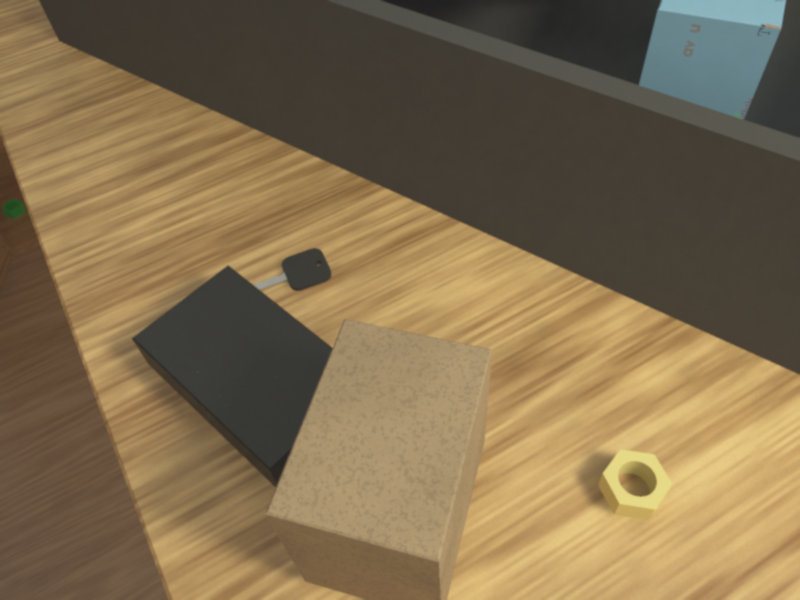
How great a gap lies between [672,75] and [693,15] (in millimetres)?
37

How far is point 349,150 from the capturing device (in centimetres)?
44.3

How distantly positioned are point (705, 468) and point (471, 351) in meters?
0.14

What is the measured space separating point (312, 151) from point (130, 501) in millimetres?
941

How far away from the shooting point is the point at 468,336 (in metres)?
0.38

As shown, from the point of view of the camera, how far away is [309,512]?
0.24m

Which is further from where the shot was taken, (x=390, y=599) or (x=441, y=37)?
(x=441, y=37)

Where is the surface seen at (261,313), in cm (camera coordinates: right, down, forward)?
(-7.1, 0.7, 36.2)

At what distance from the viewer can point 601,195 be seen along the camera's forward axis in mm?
347

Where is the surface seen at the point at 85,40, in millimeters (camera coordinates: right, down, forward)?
(-242, -200, 546)

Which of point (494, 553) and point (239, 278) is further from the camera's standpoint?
point (239, 278)

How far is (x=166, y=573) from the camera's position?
1.025 ft

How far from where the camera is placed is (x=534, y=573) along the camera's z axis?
11.94 inches

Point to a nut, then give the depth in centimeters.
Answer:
(643, 470), 32.0 centimeters

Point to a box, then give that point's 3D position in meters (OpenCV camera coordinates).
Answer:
(712, 51), at (0.169, -0.134, 0.382)

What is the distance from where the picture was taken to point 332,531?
9.28 inches

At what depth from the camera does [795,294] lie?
0.32m

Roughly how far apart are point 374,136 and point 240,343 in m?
0.15

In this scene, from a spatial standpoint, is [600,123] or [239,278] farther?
[239,278]
